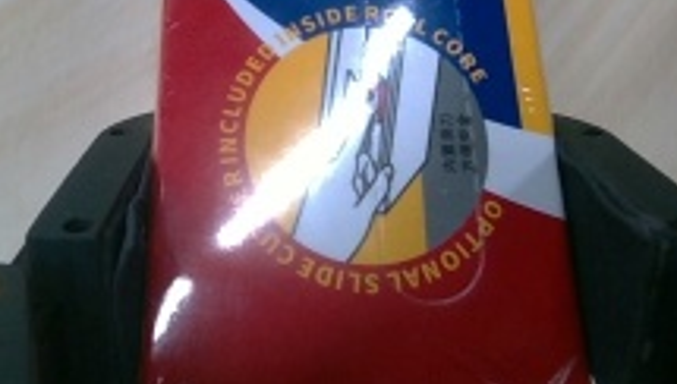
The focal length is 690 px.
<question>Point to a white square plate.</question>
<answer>There isn't a white square plate in this view.</answer>
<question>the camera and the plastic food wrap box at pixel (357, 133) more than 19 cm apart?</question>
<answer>no</answer>
